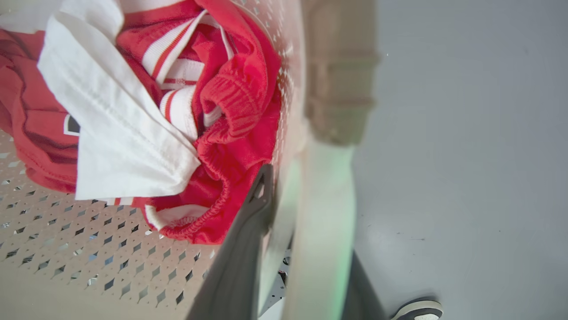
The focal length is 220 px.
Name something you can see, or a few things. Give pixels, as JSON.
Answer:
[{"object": "shoe", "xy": [416, 310]}]

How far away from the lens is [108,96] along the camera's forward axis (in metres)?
0.100

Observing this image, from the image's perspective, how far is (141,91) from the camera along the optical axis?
10.9cm
